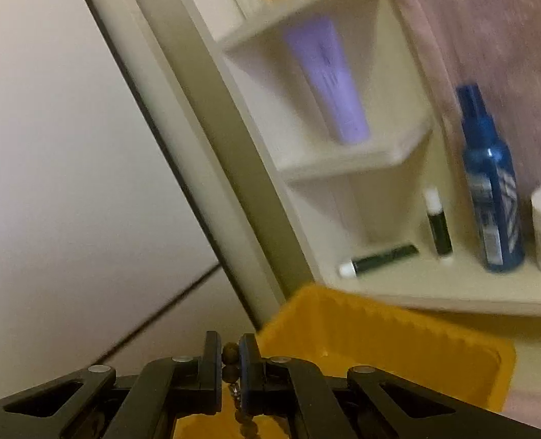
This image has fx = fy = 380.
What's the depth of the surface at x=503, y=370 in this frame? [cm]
Its depth is about 24 centimetres.

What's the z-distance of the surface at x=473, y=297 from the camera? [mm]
277 millimetres.

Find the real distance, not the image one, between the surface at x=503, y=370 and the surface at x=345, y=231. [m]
My estimate is 0.22 metres.

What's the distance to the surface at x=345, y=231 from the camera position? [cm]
41 centimetres from the camera.

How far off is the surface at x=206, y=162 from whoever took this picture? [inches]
About 19 inches from the camera.

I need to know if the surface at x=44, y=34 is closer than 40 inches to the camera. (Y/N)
Y.

